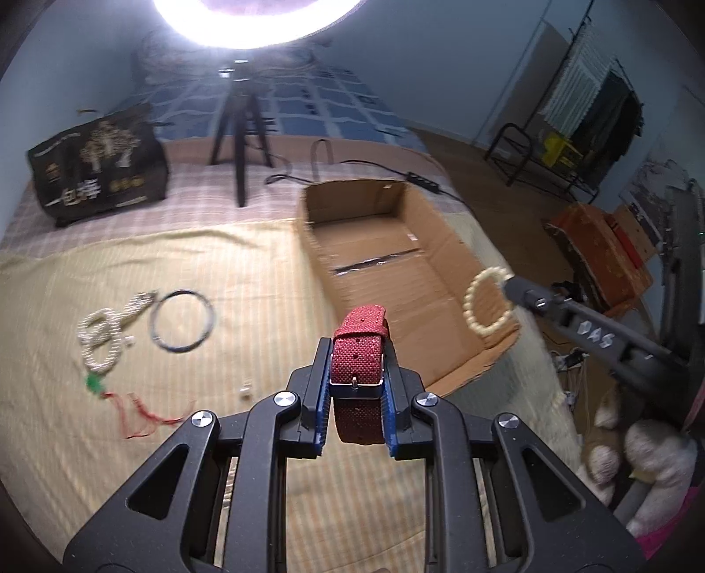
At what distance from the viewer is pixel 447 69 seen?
131.6 cm

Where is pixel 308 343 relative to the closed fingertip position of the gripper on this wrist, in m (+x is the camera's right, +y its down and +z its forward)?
(-0.044, 0.029, 0.129)

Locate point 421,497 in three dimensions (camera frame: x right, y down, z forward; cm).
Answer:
(6.5, 21.0, 19.1)

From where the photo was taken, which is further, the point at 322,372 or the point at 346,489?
the point at 346,489

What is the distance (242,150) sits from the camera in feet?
1.04

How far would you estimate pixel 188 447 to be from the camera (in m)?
0.05

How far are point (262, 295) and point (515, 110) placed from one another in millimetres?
2368

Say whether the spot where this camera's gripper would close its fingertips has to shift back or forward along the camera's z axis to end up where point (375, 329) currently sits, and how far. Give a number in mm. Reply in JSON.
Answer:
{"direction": "back", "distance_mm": 28}

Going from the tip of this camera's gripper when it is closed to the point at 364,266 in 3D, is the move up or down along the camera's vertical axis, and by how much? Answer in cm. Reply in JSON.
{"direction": "up", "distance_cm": 5.0}

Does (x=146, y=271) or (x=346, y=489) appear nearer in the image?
(x=346, y=489)

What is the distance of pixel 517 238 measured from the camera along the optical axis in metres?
1.19

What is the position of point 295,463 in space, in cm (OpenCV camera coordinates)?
(-5.0, 15.9, 19.0)

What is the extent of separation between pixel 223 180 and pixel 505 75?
209.7 centimetres

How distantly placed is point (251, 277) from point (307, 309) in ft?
0.24

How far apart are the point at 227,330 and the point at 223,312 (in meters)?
0.02

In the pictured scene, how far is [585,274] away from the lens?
45.61 inches

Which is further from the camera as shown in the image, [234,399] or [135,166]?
[135,166]

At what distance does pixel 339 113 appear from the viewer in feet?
2.27

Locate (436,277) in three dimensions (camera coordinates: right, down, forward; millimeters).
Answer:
(113, -2, 355)

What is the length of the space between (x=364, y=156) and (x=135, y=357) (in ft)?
1.67

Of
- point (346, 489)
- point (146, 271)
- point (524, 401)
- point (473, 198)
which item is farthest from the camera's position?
point (473, 198)

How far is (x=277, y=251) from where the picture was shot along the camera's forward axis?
0.31 metres

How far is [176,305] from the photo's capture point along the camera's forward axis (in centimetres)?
24.0

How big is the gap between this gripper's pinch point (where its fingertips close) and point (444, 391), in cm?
12.2

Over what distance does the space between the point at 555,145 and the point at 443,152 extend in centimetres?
98.0

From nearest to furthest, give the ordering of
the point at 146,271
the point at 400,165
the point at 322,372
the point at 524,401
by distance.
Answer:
the point at 322,372
the point at 146,271
the point at 524,401
the point at 400,165

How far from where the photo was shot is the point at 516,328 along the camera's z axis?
0.26 m
